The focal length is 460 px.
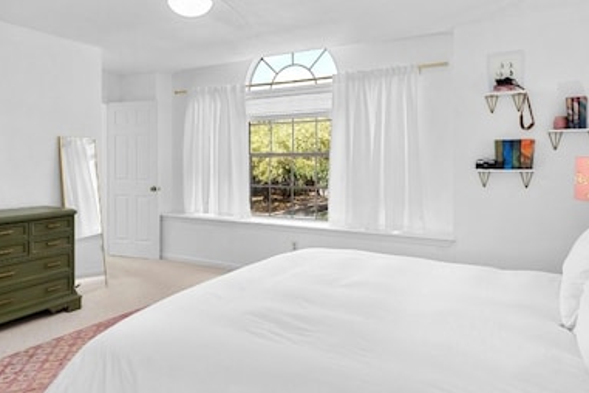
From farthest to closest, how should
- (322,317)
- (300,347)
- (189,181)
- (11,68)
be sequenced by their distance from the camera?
(189,181), (11,68), (322,317), (300,347)

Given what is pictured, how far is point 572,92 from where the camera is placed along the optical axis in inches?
155

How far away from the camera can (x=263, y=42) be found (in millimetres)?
4581

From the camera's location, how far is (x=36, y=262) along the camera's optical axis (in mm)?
3545

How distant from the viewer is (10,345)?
3.07 metres

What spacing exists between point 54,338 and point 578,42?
463 centimetres

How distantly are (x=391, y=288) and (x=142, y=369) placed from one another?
125 centimetres

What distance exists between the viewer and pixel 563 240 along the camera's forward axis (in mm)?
4028

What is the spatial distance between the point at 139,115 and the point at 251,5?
2943 millimetres

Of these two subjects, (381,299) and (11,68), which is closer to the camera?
(381,299)

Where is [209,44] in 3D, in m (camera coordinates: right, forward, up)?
(-0.87, 4.58, 1.55)

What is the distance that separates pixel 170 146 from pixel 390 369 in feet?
16.5

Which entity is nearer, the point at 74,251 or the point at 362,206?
the point at 74,251

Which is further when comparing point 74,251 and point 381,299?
point 74,251

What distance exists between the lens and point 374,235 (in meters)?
4.69

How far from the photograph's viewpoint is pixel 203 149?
565 centimetres

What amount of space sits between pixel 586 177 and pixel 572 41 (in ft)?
4.48

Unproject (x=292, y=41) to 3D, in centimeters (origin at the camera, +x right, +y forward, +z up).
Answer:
(-3, 458, 155)

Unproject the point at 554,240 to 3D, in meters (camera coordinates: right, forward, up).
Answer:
(2.10, 4.04, -0.35)

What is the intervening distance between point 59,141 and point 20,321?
1.68 m

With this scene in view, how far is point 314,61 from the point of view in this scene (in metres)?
5.15

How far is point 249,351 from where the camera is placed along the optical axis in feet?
4.86

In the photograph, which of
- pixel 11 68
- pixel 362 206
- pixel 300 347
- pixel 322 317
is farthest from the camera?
pixel 362 206
